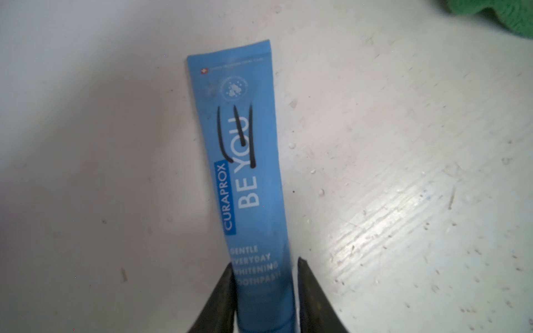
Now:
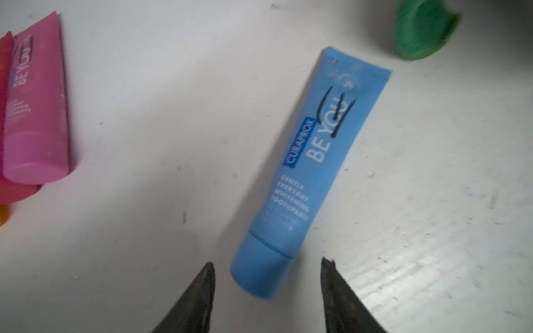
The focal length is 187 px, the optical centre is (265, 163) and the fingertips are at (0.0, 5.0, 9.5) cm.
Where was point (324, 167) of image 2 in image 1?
[265, 207]
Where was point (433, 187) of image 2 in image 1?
[388, 195]
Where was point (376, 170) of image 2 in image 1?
[326, 187]
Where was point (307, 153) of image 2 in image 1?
[239, 205]
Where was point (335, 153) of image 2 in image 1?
[267, 184]
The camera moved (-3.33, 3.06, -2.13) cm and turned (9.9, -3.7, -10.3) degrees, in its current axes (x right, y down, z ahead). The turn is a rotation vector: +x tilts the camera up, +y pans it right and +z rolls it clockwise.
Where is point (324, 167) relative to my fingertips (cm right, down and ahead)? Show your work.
Same point in image 1: (265, 207)
Lens distortion: small
Corrected for the turn = (265, 207) rotated by (-9.9, 3.7, 10.3) degrees = (266, 243)
Shift in y = 243 - 167 = 76 px
Pixels from centre = 243 - 163 = 80 px
Depth = (focal length * move down - pixels from centre * move ahead) / shift = (187 * 3.06 - 80 * (-2.13)) / 76 = (572.22 - (-170.4)) / 76 = 742.62 / 76 = 9.8 cm
Right of the camera = (x - centre x) * depth / focal length = (324 - 265) * 9.8 / 187 = 3.1 cm
Down from the camera = (y - centre y) * depth / focal length = (167 - 163) * 9.8 / 187 = 0.2 cm
From the fingertips = (right, down, depth) - fingertips = (3.1, 0.2, 9.8) - (0.0, 5.0, 9.5) = (3.1, -4.8, 0.3) cm
Between the fingers? no
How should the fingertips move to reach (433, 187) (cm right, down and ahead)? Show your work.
Same point in image 1: (388, 195)
Lens distortion: small
Corrected for the turn = (388, 195) rotated by (-9.9, 3.7, 10.3) degrees = (402, 257)
Shift in y = 257 - 187 = 70 px
Pixels from centre = 257 - 163 = 94 px
Depth = (focal length * move down - pixels from centre * move ahead) / shift = (187 * 3.06 - 94 * (-2.13)) / 70 = (572.22 - (-200.22)) / 70 = 772.44 / 70 = 11.0 cm
Right of the camera = (x - centre x) * depth / focal length = (433 - 265) * 11.0 / 187 = 9.9 cm
Down from the camera = (y - centre y) * depth / focal length = (187 - 163) * 11.0 / 187 = 1.4 cm
From the fingertips = (right, down, depth) - fingertips = (9.9, 1.4, 11.0) - (0.0, 5.0, 9.5) = (9.9, -3.6, 1.5) cm
Between the fingers? no
